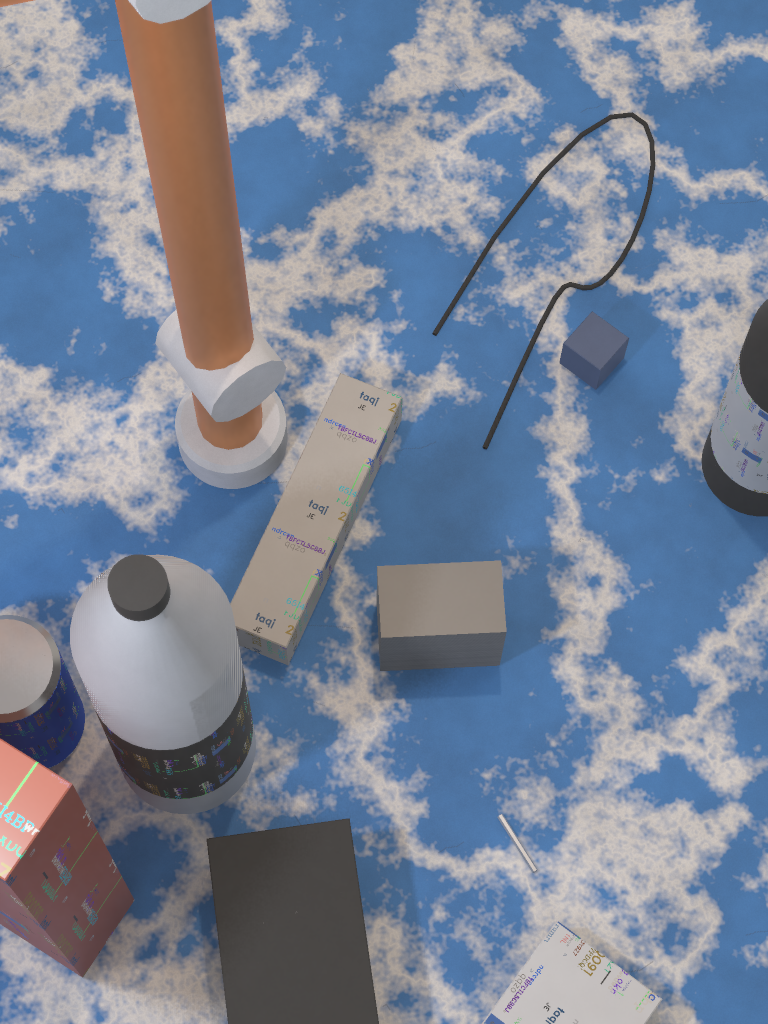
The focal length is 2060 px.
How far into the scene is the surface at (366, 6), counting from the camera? ~1.52 m.
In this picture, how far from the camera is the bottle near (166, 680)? ~1.07 m.
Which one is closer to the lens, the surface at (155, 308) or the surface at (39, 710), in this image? The surface at (39, 710).
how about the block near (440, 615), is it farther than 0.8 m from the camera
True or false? True.
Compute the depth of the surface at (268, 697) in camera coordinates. ~1.33 m.
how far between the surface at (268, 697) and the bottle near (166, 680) ~0.26 m.
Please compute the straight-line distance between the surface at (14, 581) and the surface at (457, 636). ~0.30 m.
